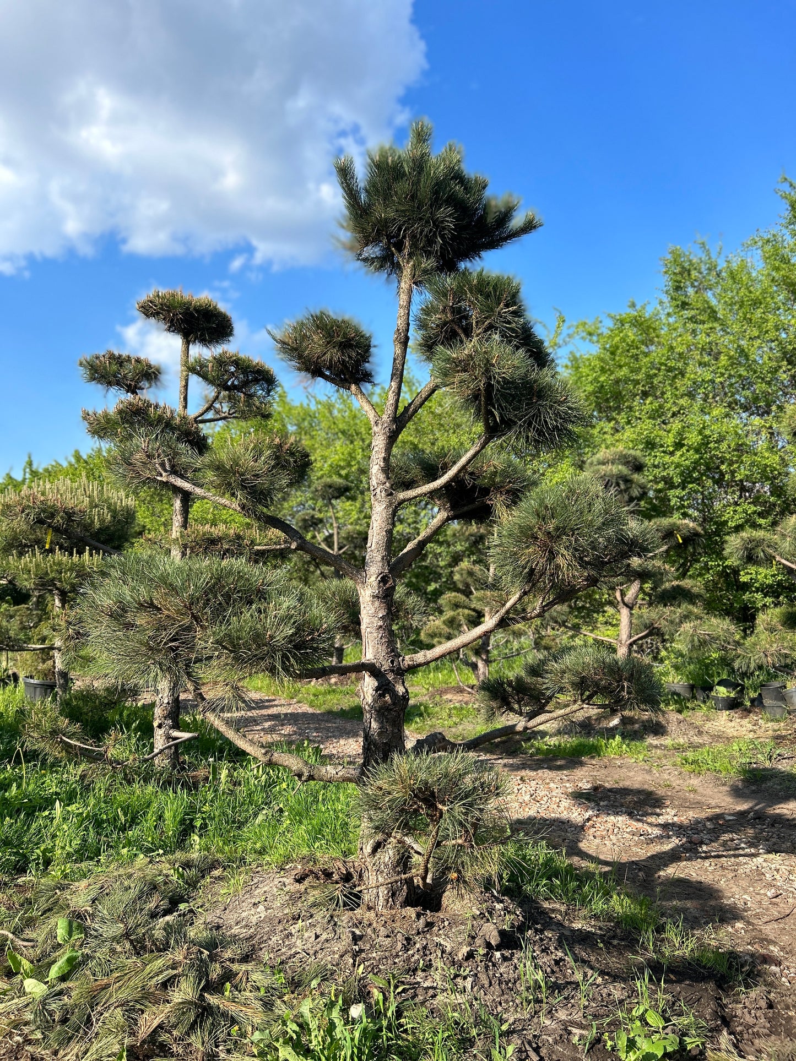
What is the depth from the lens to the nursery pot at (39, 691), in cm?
708.6
